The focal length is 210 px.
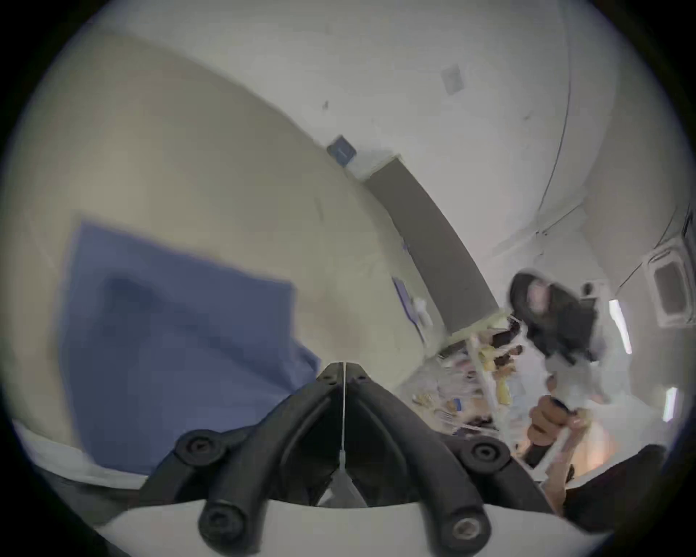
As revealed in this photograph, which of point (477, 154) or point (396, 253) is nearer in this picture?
point (396, 253)

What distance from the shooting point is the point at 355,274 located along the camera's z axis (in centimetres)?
51.5

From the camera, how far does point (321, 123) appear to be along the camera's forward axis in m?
0.939

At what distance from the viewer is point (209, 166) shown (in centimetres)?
26.1

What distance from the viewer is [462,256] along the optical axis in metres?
0.916

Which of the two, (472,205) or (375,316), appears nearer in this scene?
(375,316)

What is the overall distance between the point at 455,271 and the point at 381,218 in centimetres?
46.6

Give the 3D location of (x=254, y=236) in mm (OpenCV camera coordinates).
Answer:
(-143, -64, 287)

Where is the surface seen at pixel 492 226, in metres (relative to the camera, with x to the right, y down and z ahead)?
(2.519, -0.918, 2.945)

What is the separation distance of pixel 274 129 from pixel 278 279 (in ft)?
2.223

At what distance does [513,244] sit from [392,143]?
4570 mm

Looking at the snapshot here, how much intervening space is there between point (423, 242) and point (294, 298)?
906mm

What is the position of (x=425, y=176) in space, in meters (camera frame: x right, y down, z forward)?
(0.676, -0.897, 1.575)

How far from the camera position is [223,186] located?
0.273 m

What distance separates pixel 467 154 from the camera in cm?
142.1

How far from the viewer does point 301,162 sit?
629mm

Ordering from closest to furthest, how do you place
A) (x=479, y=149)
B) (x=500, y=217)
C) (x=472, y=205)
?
(x=479, y=149)
(x=472, y=205)
(x=500, y=217)

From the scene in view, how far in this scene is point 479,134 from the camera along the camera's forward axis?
4.046ft

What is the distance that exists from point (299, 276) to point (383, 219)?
2.689 ft

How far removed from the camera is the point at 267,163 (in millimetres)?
430

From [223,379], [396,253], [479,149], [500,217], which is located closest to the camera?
[223,379]

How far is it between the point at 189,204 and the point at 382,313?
47.9 centimetres
